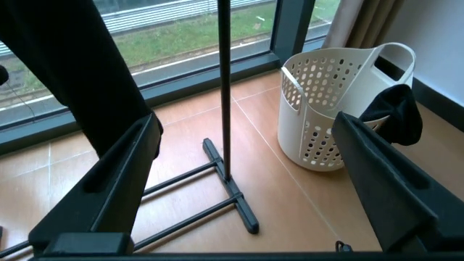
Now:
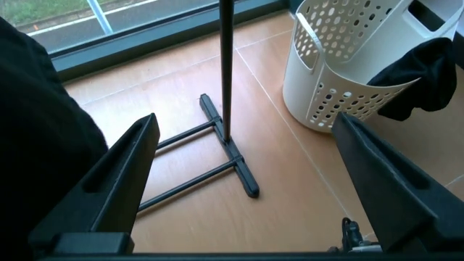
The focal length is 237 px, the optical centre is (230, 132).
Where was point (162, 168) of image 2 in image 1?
[166, 205]
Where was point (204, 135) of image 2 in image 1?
[206, 176]
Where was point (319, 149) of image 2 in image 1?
[314, 187]
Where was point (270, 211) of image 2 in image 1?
[270, 246]
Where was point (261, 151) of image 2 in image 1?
[259, 189]
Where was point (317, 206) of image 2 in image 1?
[316, 241]
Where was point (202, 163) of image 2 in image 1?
[204, 200]
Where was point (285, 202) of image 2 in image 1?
[284, 237]
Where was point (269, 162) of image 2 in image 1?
[267, 199]
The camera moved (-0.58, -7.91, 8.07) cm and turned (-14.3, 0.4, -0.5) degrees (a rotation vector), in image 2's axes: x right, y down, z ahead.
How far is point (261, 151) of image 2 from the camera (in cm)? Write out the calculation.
In image 1: (259, 189)
Lens distortion: small
With the camera's turn undone = (259, 189) rotated by (14.3, -0.4, 0.5) degrees = (256, 129)
Parallax in y = 129 - 151 = -22 px
Pixels from centre = 129 - 132 = -3 px
Depth = (focal length · move down - pixels from centre · move ahead) / parallax = (237 · (-7.91) - (-3) · 8.07) / (-22) = (-1874.67 - (-24.21)) / (-22) = -1850.46 / (-22) = 84.1 cm
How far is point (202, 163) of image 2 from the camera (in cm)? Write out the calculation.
In image 1: (204, 200)
Lens distortion: small
With the camera's turn undone = (204, 200) rotated by (14.3, -0.4, 0.5) degrees = (203, 139)
Parallax in y = 139 - 163 = -24 px
Pixels from centre = 139 - 132 = 7 px
Depth = (focal length · move down - pixels from centre · move ahead) / parallax = (237 · (-7.91) - 7 · 8.07) / (-24) = (-1874.67 - 56.49) / (-24) = -1931.16 / (-24) = 80.5 cm
